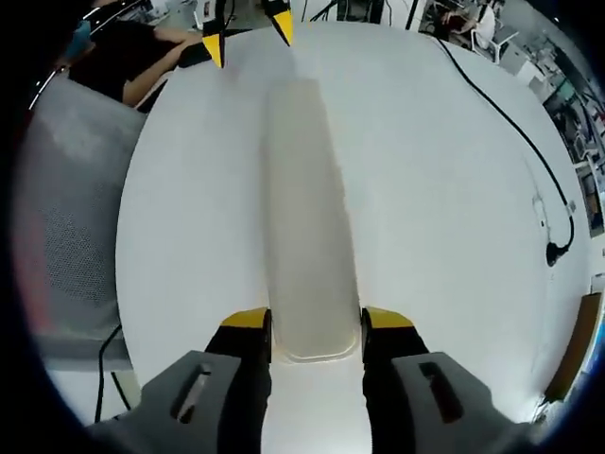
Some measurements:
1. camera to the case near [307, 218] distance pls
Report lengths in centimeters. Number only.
12.8
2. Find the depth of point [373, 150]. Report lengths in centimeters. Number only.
17.0
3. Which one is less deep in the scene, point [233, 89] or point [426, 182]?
point [426, 182]
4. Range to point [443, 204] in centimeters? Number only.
15.5
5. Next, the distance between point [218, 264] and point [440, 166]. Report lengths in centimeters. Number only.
22.4
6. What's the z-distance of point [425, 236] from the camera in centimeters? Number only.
14.9
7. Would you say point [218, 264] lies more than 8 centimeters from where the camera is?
Yes
